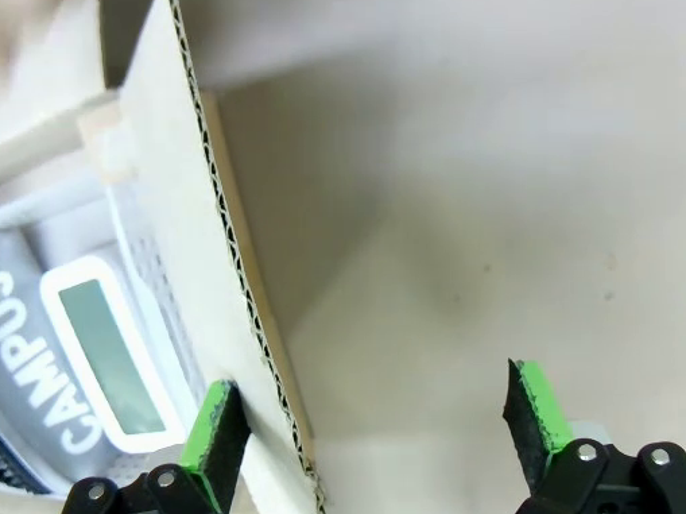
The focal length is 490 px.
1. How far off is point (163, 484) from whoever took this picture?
Around 9.6 cm
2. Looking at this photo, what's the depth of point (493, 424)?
Around 31.1 cm
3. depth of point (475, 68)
Around 25.3 cm
